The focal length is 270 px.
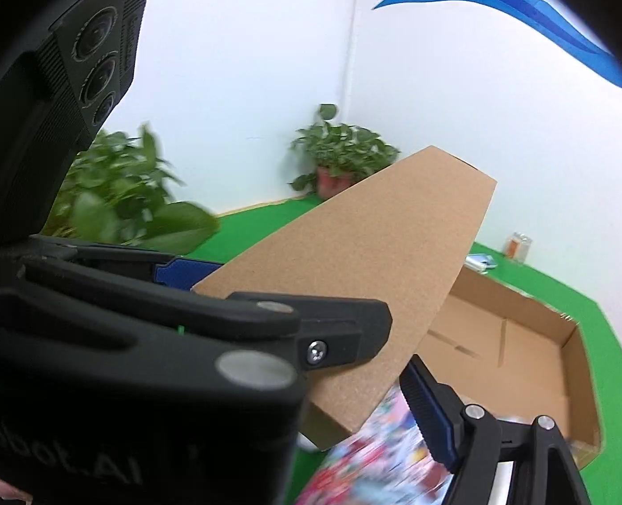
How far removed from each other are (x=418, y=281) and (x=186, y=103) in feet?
2.38

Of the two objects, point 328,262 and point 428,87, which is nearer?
point 328,262

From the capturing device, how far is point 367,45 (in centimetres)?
89.2

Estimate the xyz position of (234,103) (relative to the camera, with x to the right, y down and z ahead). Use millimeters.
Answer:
(-226, -449, 696)

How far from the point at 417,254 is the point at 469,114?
989mm

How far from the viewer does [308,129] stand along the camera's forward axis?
3.053 ft

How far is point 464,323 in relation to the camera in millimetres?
405

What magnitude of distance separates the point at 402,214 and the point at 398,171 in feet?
0.18

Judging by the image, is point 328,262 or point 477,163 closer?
point 328,262

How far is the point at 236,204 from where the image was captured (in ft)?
2.85

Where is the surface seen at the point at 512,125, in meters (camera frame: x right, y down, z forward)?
(0.718, -0.477, 0.694)

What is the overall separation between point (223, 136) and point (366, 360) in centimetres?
79.1

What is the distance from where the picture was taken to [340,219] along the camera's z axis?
0.14 meters

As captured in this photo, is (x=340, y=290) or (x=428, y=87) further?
(x=428, y=87)

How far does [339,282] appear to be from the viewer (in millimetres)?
110

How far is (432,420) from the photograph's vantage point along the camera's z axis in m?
0.07

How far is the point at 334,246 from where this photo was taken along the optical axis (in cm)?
12.5
